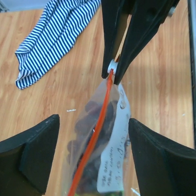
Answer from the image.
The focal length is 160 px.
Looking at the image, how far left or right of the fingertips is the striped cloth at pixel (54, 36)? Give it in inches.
5 in left
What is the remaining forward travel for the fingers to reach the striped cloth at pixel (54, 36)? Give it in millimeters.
391 mm
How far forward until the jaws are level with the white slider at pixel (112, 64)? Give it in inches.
2 in
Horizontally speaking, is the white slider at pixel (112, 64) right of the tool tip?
Yes
